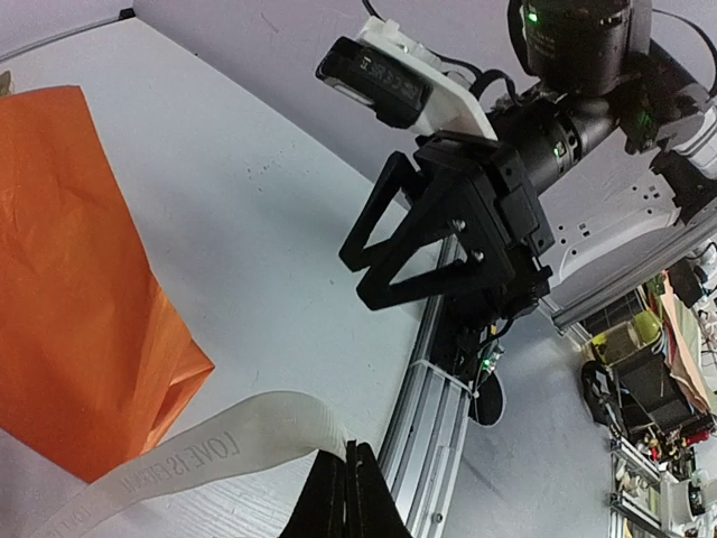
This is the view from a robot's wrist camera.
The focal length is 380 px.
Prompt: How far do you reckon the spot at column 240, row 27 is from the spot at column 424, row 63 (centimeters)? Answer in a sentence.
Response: As the crow flies, the spot at column 240, row 27 to the spot at column 424, row 63 is 51.8 cm.

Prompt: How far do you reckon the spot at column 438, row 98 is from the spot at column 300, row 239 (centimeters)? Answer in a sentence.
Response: As the crow flies, the spot at column 438, row 98 to the spot at column 300, row 239 is 31.2 cm.

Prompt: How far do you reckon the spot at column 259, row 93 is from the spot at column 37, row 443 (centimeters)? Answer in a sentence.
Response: As the crow flies, the spot at column 259, row 93 to the spot at column 37, row 443 is 57.4 cm.

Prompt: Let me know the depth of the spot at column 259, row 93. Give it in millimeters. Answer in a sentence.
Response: The distance from the camera to the spot at column 259, row 93 is 582 mm.

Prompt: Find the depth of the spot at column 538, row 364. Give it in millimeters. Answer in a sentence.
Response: The camera is separated from the spot at column 538, row 364 by 571 mm.

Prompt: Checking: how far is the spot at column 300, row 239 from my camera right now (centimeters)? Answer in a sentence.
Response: In camera coordinates, the spot at column 300, row 239 has a depth of 46.3 cm.

